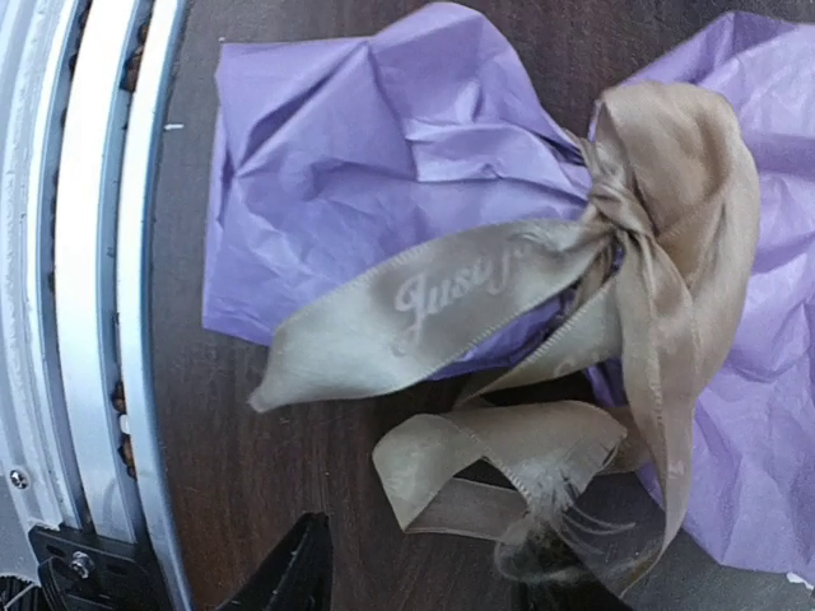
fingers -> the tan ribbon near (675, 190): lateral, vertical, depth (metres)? 0.049 right; 0.078 up; 0.012 forward
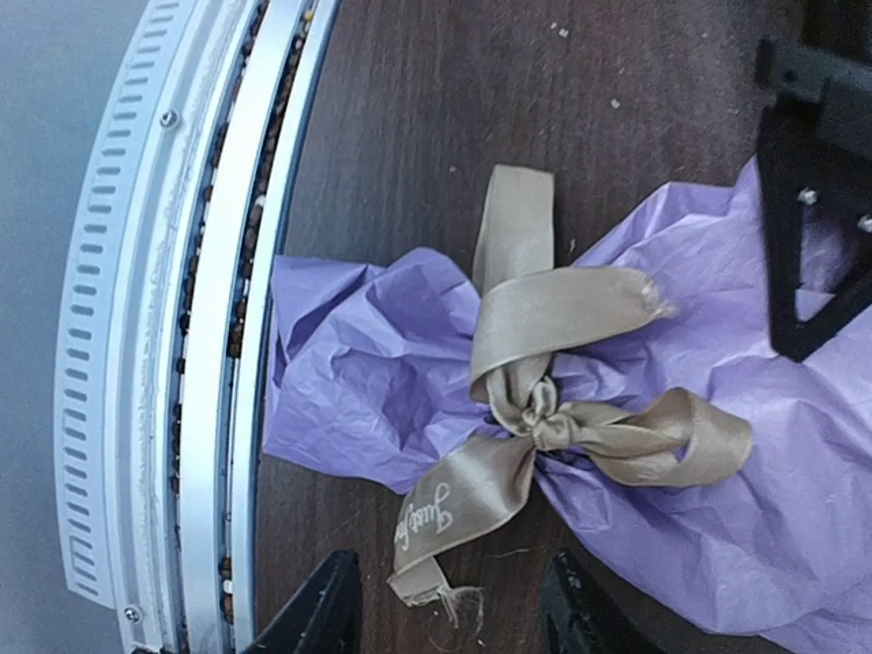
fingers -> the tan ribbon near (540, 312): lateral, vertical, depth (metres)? 0.028 right; 0.034 up; 0.067 forward
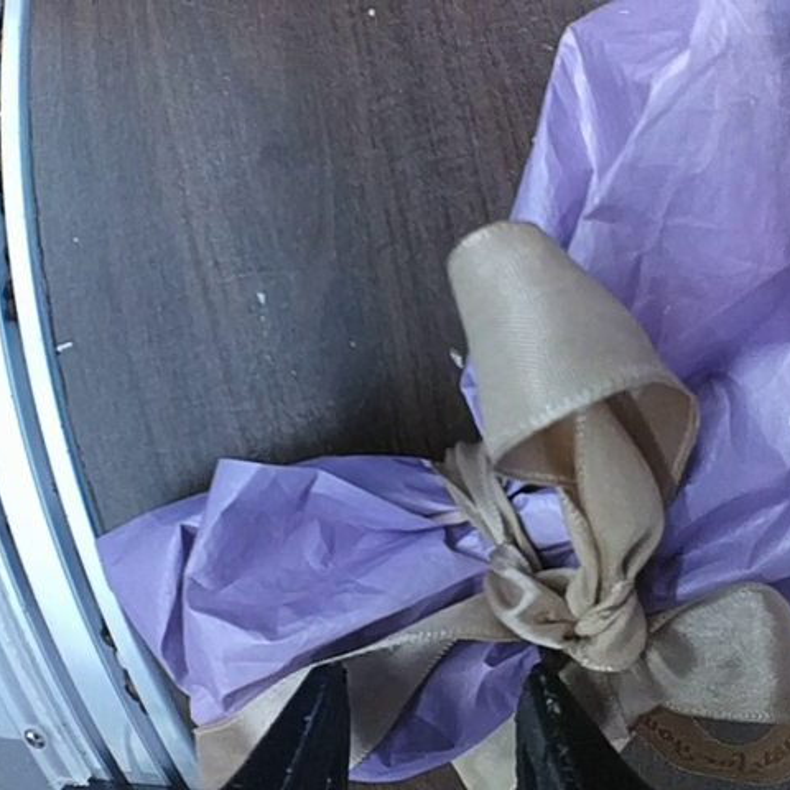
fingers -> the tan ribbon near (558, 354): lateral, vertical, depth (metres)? 0.015 right; 0.064 up; 0.001 forward
